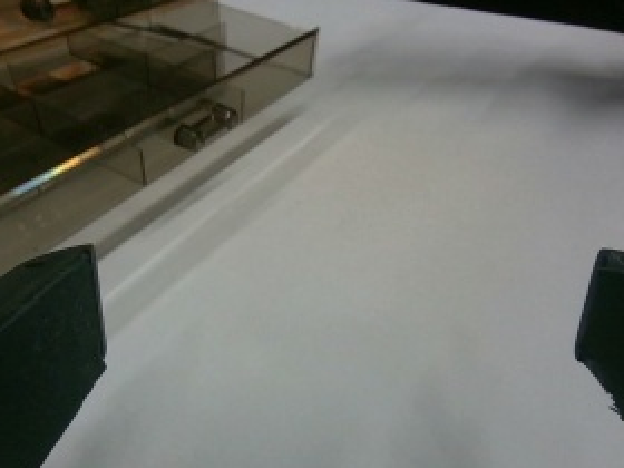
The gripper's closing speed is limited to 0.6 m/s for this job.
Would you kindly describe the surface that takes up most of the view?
A plain white or pale grey surface
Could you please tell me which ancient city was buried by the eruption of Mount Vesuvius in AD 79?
Pompeii (along with Herculaneum)
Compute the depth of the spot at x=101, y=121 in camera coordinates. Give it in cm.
26.2 cm.
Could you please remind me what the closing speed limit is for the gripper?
The gripper's closing speed is limited to 0.6 m/s.
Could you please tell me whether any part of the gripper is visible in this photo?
Yes, dark gripper fingers can be seen at the left and right edges.
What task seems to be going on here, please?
Possibly opening or closing a clear drawer
